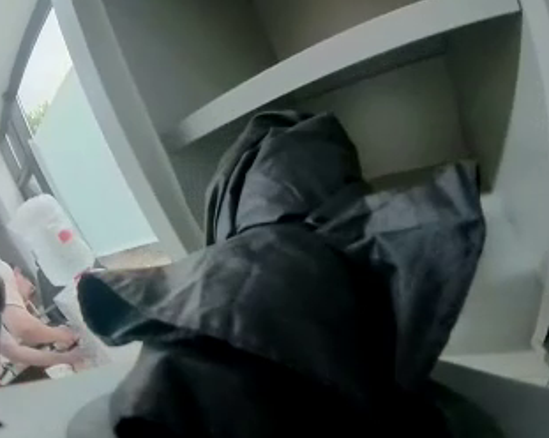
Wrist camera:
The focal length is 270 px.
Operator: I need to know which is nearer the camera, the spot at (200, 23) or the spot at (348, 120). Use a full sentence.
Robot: Of the spot at (200, 23) and the spot at (348, 120), the camera is closer to the spot at (200, 23).
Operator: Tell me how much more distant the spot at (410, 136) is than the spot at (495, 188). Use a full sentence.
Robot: The spot at (410, 136) is more remote from the camera than the spot at (495, 188) by 7.1 in.
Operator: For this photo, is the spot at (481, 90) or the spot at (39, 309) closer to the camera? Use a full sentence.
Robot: Looking at the spot at (481, 90) and the spot at (39, 309), the camera sits closer to the spot at (481, 90).
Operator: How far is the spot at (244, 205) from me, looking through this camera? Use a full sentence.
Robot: The camera sees the spot at (244, 205) at a depth of 4.9 in.
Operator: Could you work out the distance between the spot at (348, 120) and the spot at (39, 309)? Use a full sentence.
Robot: Going straight from the spot at (348, 120) to the spot at (39, 309) covers 133.1 in.
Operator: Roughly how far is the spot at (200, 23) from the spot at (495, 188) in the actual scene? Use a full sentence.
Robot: Measured in 3D, the distance from the spot at (200, 23) to the spot at (495, 188) is 16.6 in.
